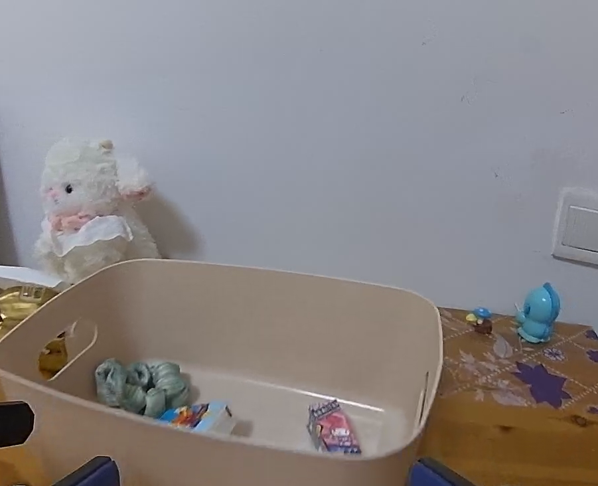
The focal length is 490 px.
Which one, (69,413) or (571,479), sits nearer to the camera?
(69,413)

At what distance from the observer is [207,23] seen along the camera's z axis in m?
0.563

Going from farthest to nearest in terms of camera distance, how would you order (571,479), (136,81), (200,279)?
(136,81), (200,279), (571,479)

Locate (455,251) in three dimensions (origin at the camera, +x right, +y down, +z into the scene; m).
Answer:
(0.196, 0.005, 0.602)

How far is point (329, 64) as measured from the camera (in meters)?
0.557

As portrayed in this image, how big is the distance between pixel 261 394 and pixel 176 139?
0.351m

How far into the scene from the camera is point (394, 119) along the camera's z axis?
0.567 metres

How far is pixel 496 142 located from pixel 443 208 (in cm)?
10.6

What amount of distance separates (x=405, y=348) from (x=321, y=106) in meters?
0.316

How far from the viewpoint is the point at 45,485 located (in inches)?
12.67

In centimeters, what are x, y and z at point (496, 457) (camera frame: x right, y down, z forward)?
(16.9, 17.2, 36.4)

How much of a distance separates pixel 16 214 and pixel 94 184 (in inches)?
10.11

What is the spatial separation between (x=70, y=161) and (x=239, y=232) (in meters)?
0.236

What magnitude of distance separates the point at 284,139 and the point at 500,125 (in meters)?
0.259

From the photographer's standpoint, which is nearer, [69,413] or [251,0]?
[69,413]

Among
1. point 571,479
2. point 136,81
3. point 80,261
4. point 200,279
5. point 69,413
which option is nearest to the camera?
point 69,413

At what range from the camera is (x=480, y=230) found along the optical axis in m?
0.589

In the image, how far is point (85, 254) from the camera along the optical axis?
53.3 cm

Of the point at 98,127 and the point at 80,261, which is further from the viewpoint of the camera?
the point at 98,127

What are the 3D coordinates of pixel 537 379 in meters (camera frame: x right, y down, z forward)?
(0.258, 0.134, 0.472)

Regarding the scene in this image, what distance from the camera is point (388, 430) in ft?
1.291

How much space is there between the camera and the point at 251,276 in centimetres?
42.6

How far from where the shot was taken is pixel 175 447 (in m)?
0.234
